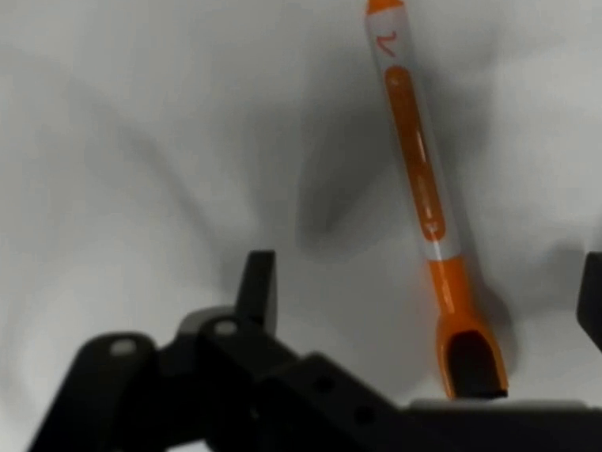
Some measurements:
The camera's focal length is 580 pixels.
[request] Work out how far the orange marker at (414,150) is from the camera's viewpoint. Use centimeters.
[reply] The camera is 16 centimeters from the orange marker at (414,150).
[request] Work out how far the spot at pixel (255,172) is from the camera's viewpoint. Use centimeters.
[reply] The camera is 17 centimeters from the spot at pixel (255,172).
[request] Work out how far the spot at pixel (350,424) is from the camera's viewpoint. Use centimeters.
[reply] The camera is 8 centimeters from the spot at pixel (350,424).
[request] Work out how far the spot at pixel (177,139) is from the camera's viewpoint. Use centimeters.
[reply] The camera is 17 centimeters from the spot at pixel (177,139).
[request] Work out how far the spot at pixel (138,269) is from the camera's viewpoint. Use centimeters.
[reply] The camera is 19 centimeters from the spot at pixel (138,269).
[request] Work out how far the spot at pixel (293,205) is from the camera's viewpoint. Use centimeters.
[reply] The camera is 17 centimeters from the spot at pixel (293,205).
